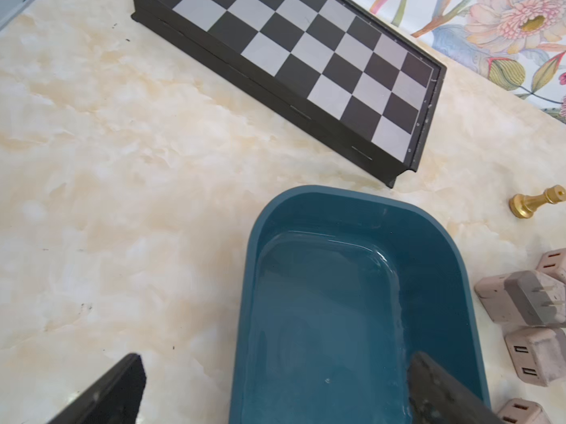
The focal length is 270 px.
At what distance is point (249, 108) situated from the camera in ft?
0.91

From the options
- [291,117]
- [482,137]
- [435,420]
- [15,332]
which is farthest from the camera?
[482,137]

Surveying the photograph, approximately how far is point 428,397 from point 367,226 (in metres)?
0.16

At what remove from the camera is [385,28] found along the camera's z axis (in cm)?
31.8

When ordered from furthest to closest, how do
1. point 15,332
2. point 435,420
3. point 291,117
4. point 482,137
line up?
1. point 482,137
2. point 291,117
3. point 15,332
4. point 435,420

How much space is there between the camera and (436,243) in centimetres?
21.7

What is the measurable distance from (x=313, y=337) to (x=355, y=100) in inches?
8.22

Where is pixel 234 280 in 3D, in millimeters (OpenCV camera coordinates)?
(-39, 52, 217)

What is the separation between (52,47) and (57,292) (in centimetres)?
20.5

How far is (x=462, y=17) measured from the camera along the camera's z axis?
0.38 m

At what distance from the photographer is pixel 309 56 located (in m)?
0.27

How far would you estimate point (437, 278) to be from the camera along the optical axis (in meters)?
0.22

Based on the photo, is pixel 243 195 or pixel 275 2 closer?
pixel 243 195

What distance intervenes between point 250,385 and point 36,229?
0.19 meters

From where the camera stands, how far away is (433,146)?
0.33 meters

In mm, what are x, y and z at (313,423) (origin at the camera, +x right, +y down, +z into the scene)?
(23, 147, 198)

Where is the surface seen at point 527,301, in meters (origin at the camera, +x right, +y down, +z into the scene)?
(0.214, 0.074, 0.240)

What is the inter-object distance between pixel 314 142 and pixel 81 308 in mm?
239

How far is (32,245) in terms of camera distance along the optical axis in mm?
187

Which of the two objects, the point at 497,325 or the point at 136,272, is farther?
the point at 497,325

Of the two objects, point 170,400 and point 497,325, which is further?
point 497,325

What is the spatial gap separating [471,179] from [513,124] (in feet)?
0.47

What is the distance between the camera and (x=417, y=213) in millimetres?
207
